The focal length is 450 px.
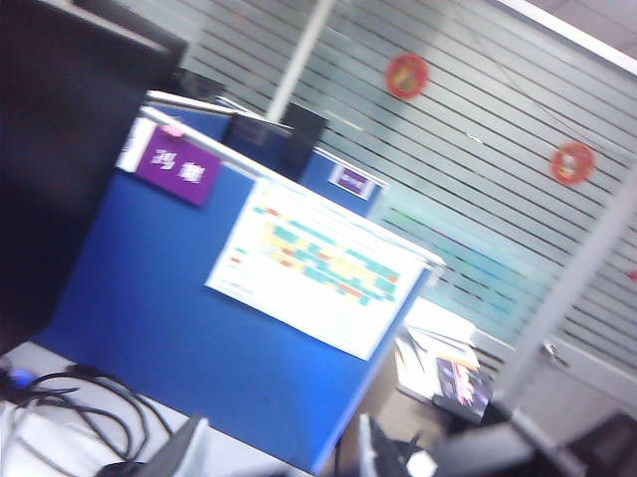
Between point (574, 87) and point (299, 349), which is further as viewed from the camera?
point (574, 87)

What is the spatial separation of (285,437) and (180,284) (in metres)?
0.327

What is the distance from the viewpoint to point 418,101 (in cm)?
177.3

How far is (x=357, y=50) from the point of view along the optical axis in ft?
5.762

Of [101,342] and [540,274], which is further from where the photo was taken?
[540,274]

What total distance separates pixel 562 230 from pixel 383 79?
924mm

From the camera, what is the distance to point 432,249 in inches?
74.53

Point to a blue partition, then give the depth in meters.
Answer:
[178, 329], 0.782 meters

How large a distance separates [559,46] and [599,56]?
0.476 feet

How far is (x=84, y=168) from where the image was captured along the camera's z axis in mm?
462

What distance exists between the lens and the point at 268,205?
2.365ft

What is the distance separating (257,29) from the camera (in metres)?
1.798

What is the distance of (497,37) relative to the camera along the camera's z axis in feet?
5.485

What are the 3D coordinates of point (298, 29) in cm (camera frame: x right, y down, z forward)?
(-11.3, -82.8, 178.5)

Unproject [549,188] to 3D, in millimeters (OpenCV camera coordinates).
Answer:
(869, -200, 1771)

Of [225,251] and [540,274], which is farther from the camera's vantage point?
[540,274]

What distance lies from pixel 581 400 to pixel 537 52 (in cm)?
146.1

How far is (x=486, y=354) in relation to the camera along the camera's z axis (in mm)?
1958
